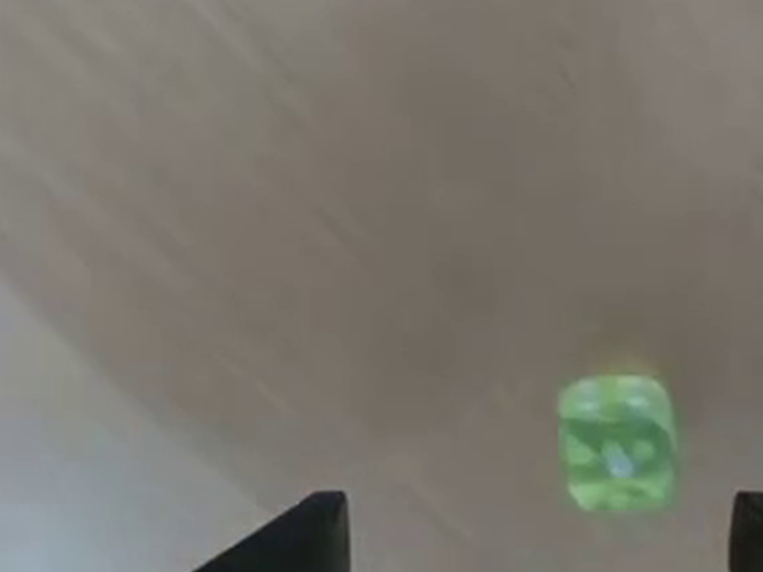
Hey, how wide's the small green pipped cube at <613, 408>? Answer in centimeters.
1.5 centimeters
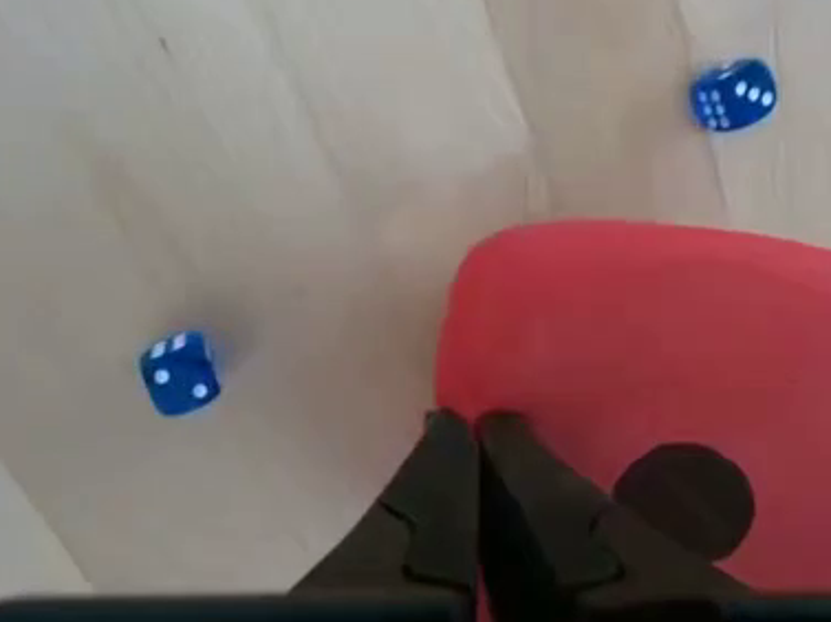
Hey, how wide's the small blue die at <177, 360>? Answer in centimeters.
1.5 centimeters
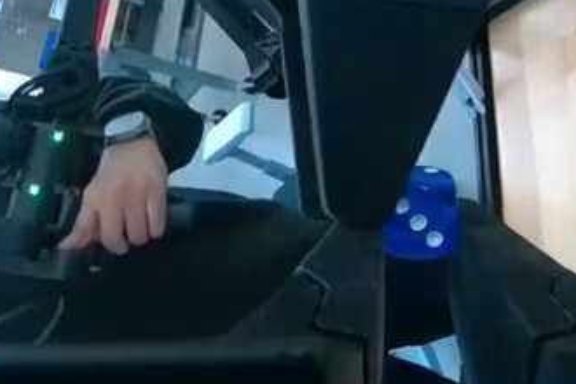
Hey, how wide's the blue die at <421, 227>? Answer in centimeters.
1.1 centimeters
